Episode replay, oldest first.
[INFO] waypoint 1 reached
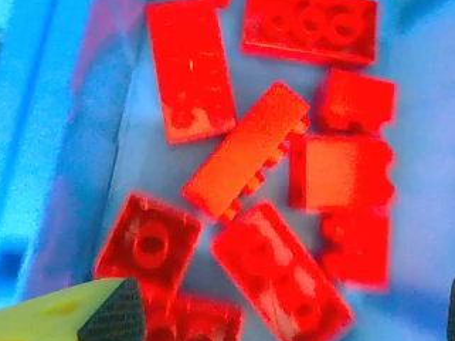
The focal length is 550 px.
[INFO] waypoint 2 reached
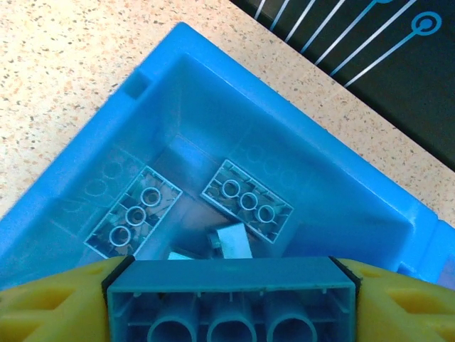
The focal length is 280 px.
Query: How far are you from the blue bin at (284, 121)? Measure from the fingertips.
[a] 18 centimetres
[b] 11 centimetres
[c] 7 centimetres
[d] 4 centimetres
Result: [c] 7 centimetres
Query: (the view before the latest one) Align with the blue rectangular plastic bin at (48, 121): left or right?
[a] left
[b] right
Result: [a] left
